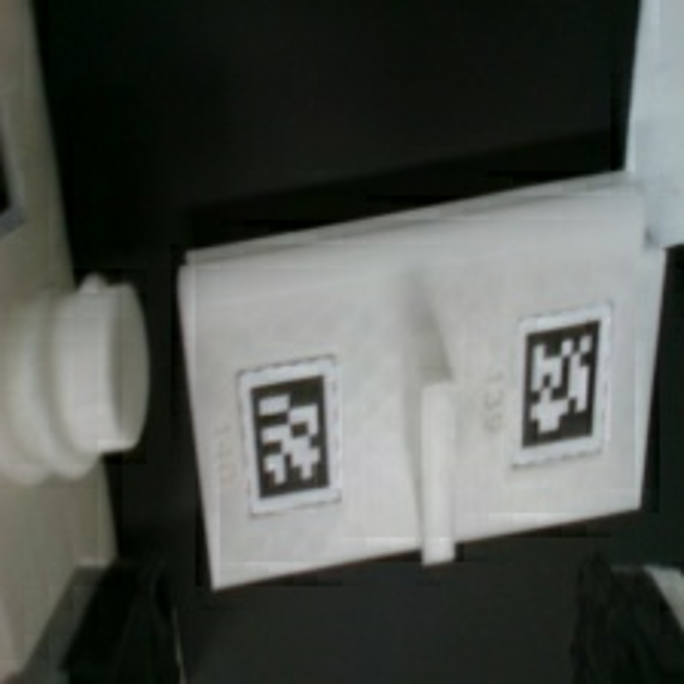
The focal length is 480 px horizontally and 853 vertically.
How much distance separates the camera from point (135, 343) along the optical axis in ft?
0.34

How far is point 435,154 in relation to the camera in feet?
0.43

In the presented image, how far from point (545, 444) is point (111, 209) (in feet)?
0.40

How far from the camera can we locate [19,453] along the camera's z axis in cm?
9.7

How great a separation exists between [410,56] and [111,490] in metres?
0.11

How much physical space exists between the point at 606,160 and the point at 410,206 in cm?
5.4

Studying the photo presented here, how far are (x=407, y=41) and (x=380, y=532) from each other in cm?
7.4

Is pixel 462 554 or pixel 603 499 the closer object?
pixel 603 499

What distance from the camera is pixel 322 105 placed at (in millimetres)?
127

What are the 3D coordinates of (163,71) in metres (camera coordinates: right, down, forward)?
(-0.046, -0.038, 0.122)

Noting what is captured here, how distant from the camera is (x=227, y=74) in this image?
0.406 ft

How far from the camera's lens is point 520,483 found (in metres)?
0.13

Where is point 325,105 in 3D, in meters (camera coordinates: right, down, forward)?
(-0.006, -0.034, 0.127)

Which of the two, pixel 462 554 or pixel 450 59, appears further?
pixel 462 554

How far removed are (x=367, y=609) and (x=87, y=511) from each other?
0.287 feet

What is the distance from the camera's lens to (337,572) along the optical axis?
159 mm

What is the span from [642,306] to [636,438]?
0.072 ft

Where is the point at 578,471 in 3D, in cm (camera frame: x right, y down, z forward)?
(6.4, 2.1, 13.3)

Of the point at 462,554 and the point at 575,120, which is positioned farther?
the point at 462,554

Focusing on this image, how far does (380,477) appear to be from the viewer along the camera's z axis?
0.428 feet

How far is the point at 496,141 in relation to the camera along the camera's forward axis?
13.1 cm
